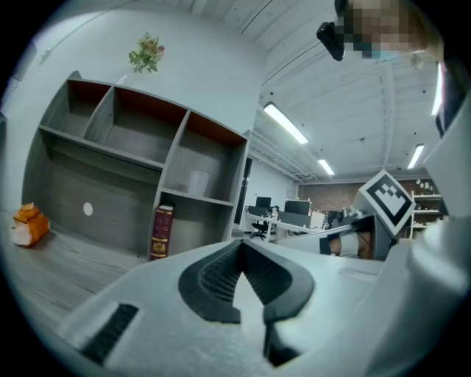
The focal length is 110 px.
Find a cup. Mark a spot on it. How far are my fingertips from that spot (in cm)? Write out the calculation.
Where the fingertips would meet: pixel (245, 238), depth ~ 11.0 cm
Cup: pixel (198, 182), depth ~ 34.7 cm
Ahead = object depth - fingertip depth = 34.7 - 11.0 = 23.7 cm
Right of the fingertips ~ -13.6 cm
Down from the fingertips ~ -6.8 cm
Total distance = sqrt(ahead**2 + right**2 + down**2) = sqrt(23.7**2 + (-13.6)**2 + (-6.8)**2) = 28.2 cm
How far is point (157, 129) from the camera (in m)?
0.368
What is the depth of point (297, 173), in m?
4.573
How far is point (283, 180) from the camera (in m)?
4.839
